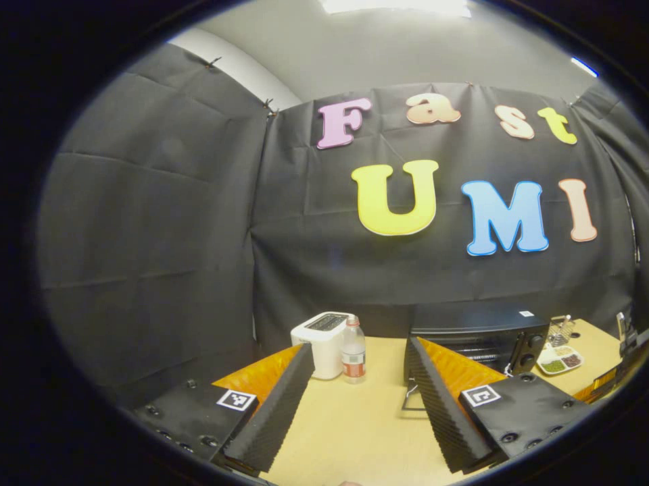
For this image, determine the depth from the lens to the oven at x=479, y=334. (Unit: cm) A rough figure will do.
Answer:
Close to 33 cm.
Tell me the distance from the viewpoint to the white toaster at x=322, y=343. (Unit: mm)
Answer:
About 484 mm from the camera.
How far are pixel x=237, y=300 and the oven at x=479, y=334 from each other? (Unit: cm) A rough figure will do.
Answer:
Around 86 cm.
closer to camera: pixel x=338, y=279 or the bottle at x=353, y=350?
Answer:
The bottle at x=353, y=350 is closest.
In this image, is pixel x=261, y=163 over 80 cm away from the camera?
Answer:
Yes
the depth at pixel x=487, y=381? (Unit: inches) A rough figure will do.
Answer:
It's about 2 in away.
